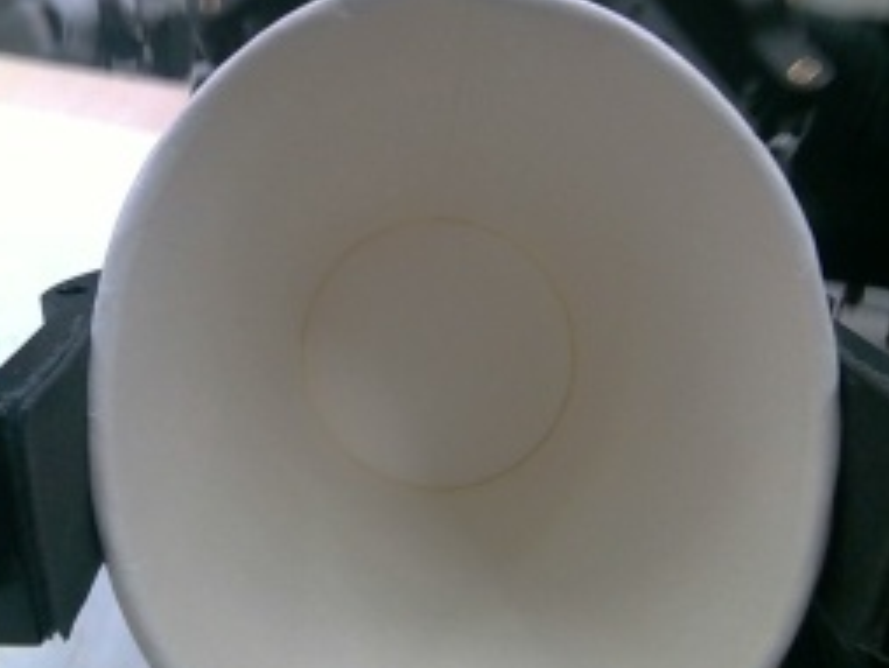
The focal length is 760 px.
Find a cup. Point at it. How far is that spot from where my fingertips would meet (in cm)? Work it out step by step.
Where the fingertips would meet: at (422, 350), depth ≈ 11.4 cm
Cup: at (456, 368), depth ≈ 10.4 cm
Ahead = object depth - fingertip depth = 10.4 - 11.4 = -1.0 cm
Right of the fingertips ≈ 0.4 cm
Down from the fingertips ≈ 0.2 cm
Total distance = √(ahead² + right² + down²) = √((-1.0)² + 0.4² + 0.2²) = 1.1 cm
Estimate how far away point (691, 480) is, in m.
0.085
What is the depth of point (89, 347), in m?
0.077
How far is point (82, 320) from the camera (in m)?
0.080
